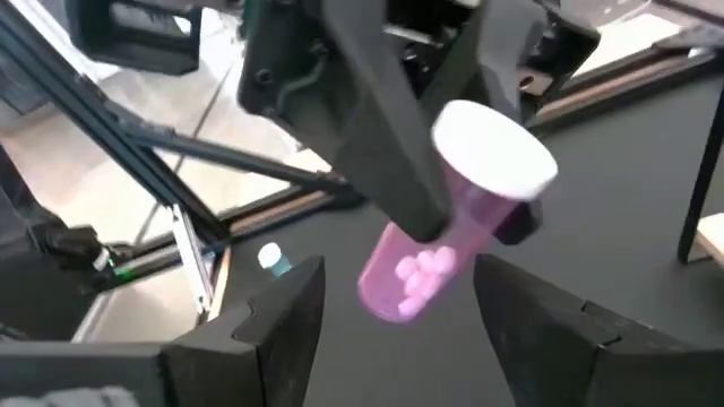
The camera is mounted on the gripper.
### If the white cap @ <487, 146> were nudged toward the picture's centre line, which way would it travel, left or right?
Left

### If you read the photo like a line of English text, does the pink bottle @ <499, 164> come before or after the middle?
After

